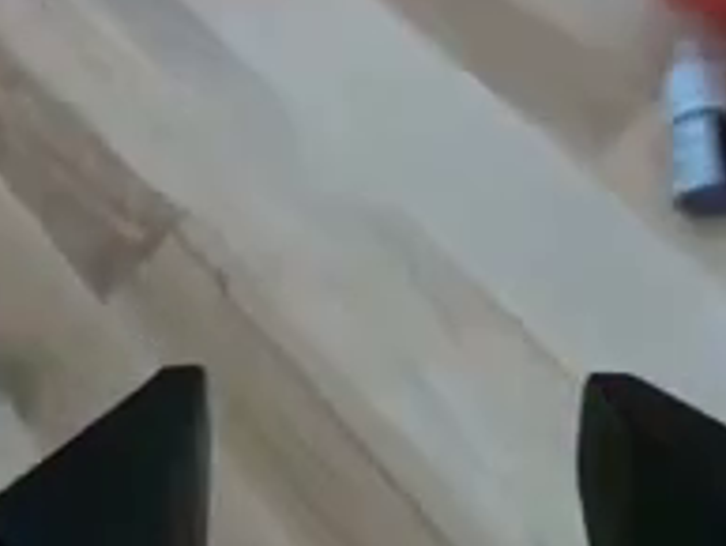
Give me the depth of pixel (227, 227). Answer in centimetres. Round it. Answer in JSON.
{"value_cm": 38}
Distance from pixel (227, 382) to pixel (216, 536) in centimetres? Round it. Answer in JSON.
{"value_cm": 4}
Tell me how far into the scene pixel (667, 186) sits, measured from the camera. Answer in centimetres. Round it. Answer in JSON.
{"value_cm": 34}
How far off is pixel (227, 227) from pixel (487, 156) in centimetres? Round it. Answer in JSON.
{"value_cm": 8}
Pixel (630, 235) closer than 20 cm to the lens? Answer in JSON.
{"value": false}
